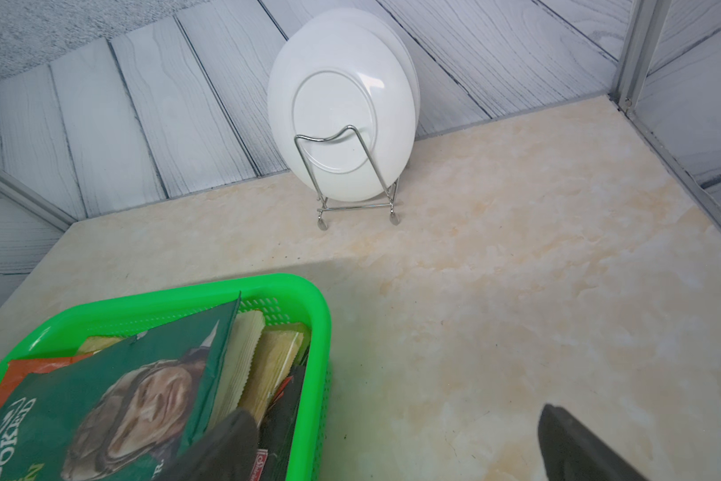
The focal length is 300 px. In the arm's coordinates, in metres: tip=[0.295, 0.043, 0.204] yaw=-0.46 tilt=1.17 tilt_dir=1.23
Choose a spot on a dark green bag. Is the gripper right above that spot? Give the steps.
Dark green bag: at (92, 424)
Going straight down, the gripper lands at: (460, 470)
Gap right in the image: about -0.274 m
Gap up in the image: about 0.022 m
Image right, in the arm's axes = (cos(yaw), sin(yaw)) = (cos(-0.46), sin(-0.46)) = (0.896, -0.444)
Image up, in the arm's axes = (-sin(yaw), cos(yaw)) = (0.444, 0.896)
Move = gap right * image right + gap up * image up = -0.274 * (0.896, -0.444) + 0.022 * (0.444, 0.896) = (-0.236, 0.141) m
Goal = tip + move = (0.295, 0.043) + (-0.236, 0.141) = (0.059, 0.184) m
Distance to move = sqrt((-0.236)^2 + 0.141^2) = 0.275 m
Lined up (within 0.02 m)? 0.275 >= 0.02, so no
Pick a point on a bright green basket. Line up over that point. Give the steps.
Bright green basket: at (287, 298)
Going straight down, the gripper lands at: (460, 470)
Gap right in the image: about -0.139 m
Gap up in the image: about 0.118 m
Image right, in the arm's axes = (cos(yaw), sin(yaw)) = (cos(-0.46), sin(-0.46)) = (0.896, -0.444)
Image up, in the arm's axes = (-sin(yaw), cos(yaw)) = (0.444, 0.896)
Move = gap right * image right + gap up * image up = -0.139 * (0.896, -0.444) + 0.118 * (0.444, 0.896) = (-0.072, 0.167) m
Goal = tip + move = (0.295, 0.043) + (-0.072, 0.167) = (0.223, 0.210) m
Distance to move = sqrt((-0.072)^2 + 0.167^2) = 0.182 m
Already lined up (within 0.02 m)? 0.182 >= 0.02, so no
